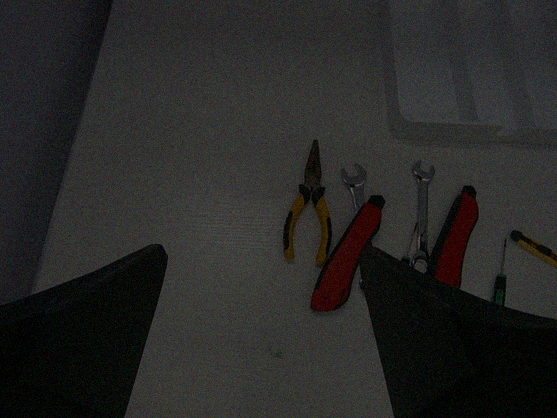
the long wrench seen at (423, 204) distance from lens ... 16.8 inches
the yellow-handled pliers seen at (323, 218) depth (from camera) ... 16.1 inches
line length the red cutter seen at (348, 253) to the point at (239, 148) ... 7.7 inches
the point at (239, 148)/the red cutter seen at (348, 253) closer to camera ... the red cutter seen at (348, 253)
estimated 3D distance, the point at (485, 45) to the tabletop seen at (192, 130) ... 18.0 inches
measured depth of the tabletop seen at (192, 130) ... 18.1 inches
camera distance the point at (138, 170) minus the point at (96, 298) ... 13.6 inches
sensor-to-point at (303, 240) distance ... 16.2 inches
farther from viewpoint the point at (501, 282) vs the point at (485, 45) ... the point at (485, 45)
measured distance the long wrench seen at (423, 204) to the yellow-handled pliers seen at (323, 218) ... 5.1 inches
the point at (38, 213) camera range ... 16.9 inches
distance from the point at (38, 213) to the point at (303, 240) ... 13.4 inches
